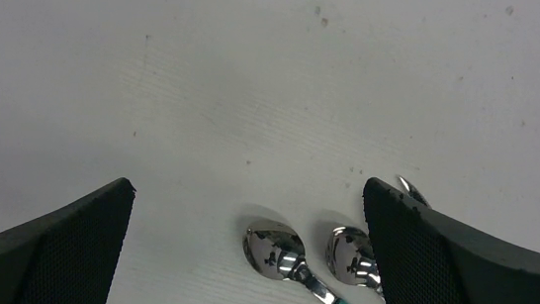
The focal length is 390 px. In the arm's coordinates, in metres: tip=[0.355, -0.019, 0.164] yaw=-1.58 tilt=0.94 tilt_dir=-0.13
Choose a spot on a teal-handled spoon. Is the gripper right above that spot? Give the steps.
Teal-handled spoon: at (274, 251)
Spot straight below the gripper: (217, 189)
Gap right in the picture ≈ 0.040 m
Gap up in the picture ≈ -0.043 m
Picture right, in the arm's axes = (cos(yaw), sin(yaw)) = (cos(-1.58), sin(-1.58)) = (-0.009, -1.000)
Picture up, in the arm's axes = (-sin(yaw), cos(yaw)) = (1.000, -0.009)
Move = gap right × picture right + gap up × picture up = 0.040 × (-0.009, -1.000) + (-0.043) × (1.000, -0.009) = (-0.043, -0.040) m
New position = tip + move = (0.355, -0.019) + (-0.043, -0.040) = (0.312, -0.059) m
Length of the move = √((-0.043)² + (-0.040)²) = 0.059 m
Lined up (within 0.02 m)? 0.059 ≥ 0.02, so no
